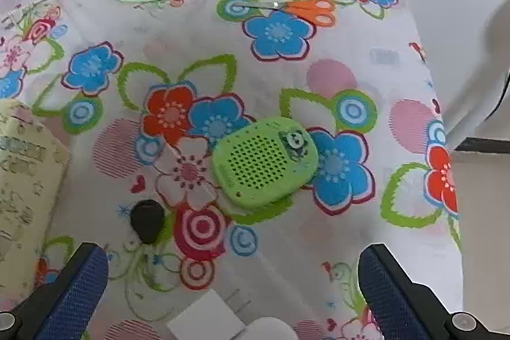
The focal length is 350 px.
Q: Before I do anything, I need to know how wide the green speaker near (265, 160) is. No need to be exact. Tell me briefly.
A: Something like 9 cm.
